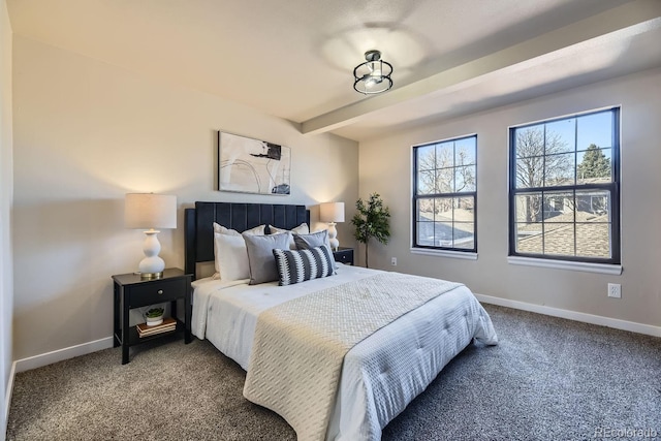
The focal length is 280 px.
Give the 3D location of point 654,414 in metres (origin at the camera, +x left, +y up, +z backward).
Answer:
(-1.85, -1.11, -1.59)

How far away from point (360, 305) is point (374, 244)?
2.86 meters

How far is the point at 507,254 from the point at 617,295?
983mm

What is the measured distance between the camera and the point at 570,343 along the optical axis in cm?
244

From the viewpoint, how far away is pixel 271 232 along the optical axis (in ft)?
10.7

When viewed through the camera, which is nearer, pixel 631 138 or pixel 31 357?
pixel 31 357

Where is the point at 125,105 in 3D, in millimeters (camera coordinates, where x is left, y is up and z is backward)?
(1824, 1020, -2480)

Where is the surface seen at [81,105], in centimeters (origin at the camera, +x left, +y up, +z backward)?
(203, 93, -227)

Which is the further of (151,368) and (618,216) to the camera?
(618,216)

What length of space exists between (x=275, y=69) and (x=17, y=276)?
8.31 ft

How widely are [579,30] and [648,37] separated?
73cm

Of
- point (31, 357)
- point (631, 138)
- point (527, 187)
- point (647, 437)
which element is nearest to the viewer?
point (647, 437)

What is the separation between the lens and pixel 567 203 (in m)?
3.07

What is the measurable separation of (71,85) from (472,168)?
4246 millimetres

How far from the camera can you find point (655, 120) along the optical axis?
2535mm

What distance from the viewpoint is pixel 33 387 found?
1.84 metres

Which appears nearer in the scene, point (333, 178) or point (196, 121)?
point (196, 121)

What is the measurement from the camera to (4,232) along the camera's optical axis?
1604mm

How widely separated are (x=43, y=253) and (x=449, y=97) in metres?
3.98

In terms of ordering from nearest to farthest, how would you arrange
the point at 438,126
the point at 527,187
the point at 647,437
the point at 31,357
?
the point at 647,437
the point at 31,357
the point at 527,187
the point at 438,126

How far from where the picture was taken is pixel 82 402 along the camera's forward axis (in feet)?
5.61

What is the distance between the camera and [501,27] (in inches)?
76.4

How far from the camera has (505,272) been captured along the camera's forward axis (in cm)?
340
